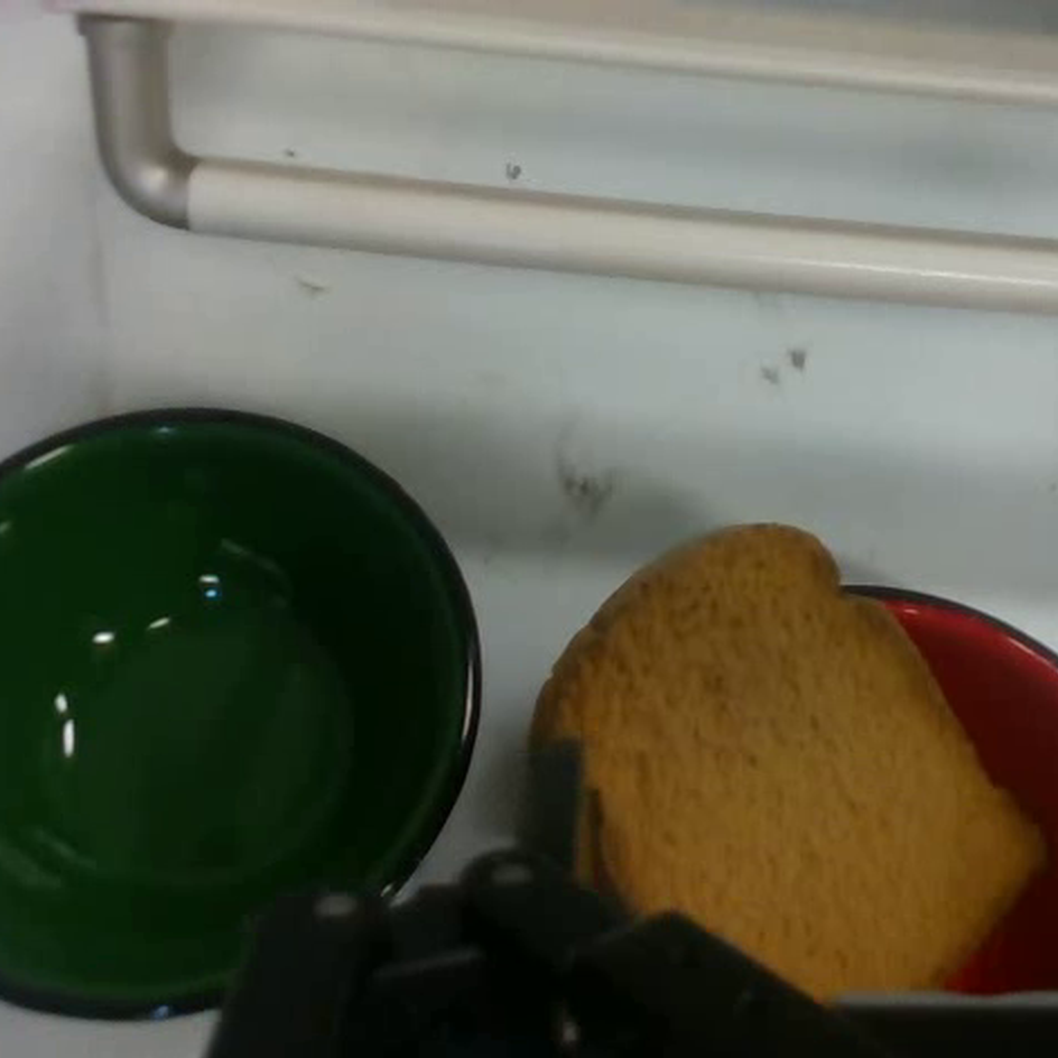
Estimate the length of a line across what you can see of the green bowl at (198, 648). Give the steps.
Physical size ≈ 15.0 cm
Edge pixels: (197, 411), (197, 1005)
Apparent size = 1005 − 411 = 594 px
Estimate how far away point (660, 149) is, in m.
0.488
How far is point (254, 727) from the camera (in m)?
0.390
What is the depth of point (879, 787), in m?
0.343
